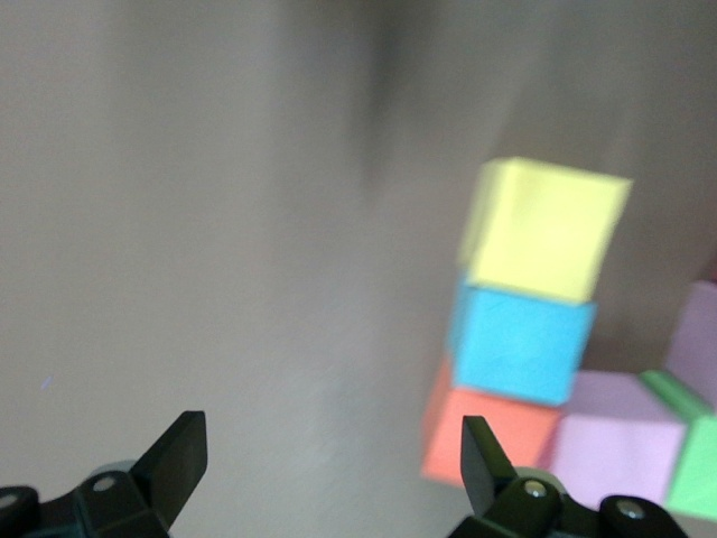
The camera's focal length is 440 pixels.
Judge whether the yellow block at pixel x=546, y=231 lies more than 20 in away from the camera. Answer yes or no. no
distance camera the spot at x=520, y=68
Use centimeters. 25.0
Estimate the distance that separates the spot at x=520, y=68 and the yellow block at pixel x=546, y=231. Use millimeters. 106
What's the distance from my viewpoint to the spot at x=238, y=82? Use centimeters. 27.3
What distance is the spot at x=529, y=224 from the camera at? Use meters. 0.212
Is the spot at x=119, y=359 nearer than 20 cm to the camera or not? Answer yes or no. no
